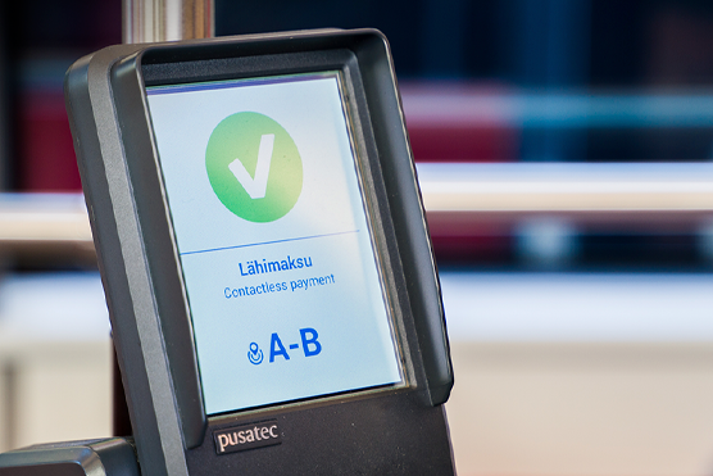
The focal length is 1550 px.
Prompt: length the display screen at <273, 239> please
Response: The length of the display screen at <273, 239> is about 15.7 cm.

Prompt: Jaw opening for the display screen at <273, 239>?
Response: The real-world width of the display screen at <273, 239> is close to 9.2 cm.

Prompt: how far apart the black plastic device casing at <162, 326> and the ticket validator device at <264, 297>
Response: A straight line from the black plastic device casing at <162, 326> to the ticket validator device at <264, 297> would be 6.0 cm long.

